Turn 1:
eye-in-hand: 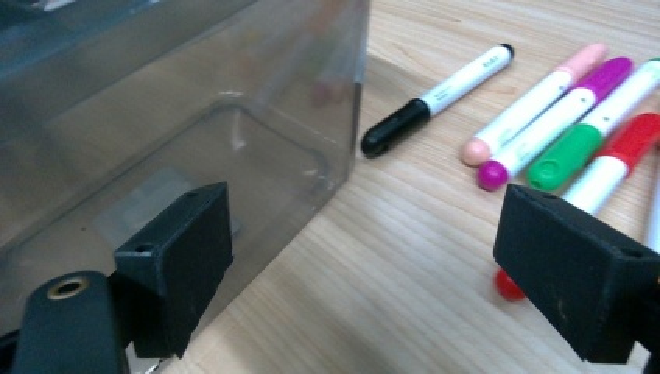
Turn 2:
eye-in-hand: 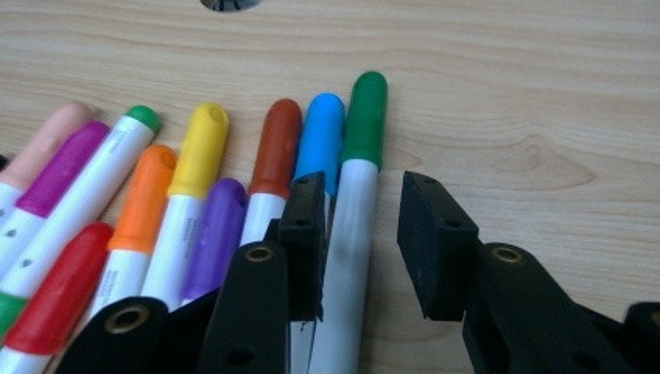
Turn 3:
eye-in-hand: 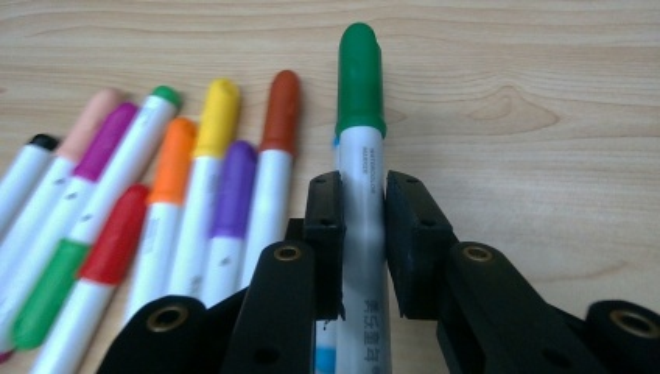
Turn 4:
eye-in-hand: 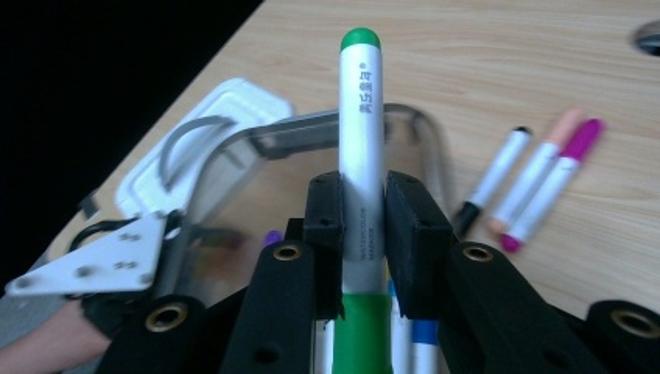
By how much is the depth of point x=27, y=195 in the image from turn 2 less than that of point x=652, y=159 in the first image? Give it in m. 0.040
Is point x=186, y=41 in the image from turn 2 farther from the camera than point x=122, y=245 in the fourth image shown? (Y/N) N.
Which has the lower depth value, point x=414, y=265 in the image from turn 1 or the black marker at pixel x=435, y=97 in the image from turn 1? point x=414, y=265 in the image from turn 1
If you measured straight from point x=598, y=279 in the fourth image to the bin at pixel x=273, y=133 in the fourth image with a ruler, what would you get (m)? 0.248
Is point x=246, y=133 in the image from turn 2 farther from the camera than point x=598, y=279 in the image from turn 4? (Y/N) N.
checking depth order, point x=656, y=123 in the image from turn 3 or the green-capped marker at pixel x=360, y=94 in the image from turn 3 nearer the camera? green-capped marker at pixel x=360, y=94 in the image from turn 3
